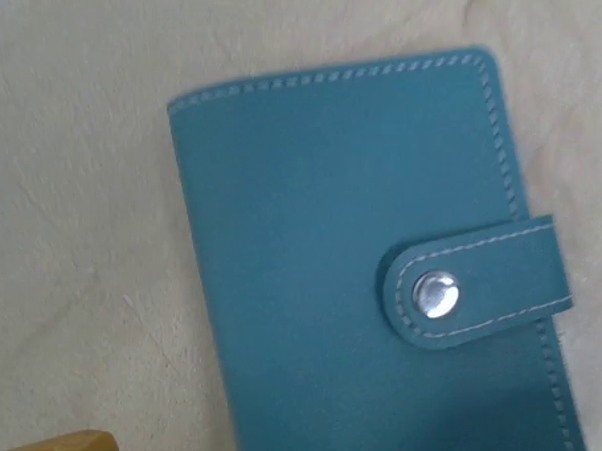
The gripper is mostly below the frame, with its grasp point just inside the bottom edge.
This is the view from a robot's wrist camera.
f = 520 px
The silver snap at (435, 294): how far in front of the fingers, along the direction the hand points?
23 mm
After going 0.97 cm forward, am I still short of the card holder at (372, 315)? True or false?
true
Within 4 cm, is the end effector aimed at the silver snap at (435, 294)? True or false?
true
